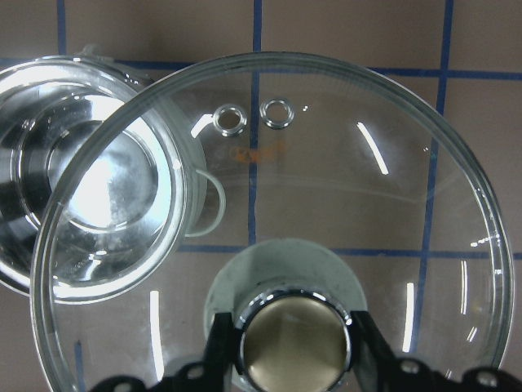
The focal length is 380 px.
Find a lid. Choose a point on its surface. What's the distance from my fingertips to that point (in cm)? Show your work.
Where the fingertips would meet: at (290, 332), depth ≈ 16.0 cm
Lid: at (341, 175), depth ≈ 47.0 cm
Forward = object depth − fingertip depth = 47.0 − 16.0 = 31.0 cm
Right of the fingertips ≈ 8.6 cm
Down from the fingertips ≈ -8.3 cm
Total distance = √(forward² + right² + down²) = √(31.0² + 8.6² + (-8.3)²) = 33.2 cm
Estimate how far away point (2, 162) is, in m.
0.41
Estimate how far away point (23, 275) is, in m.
0.39
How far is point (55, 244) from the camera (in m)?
0.19
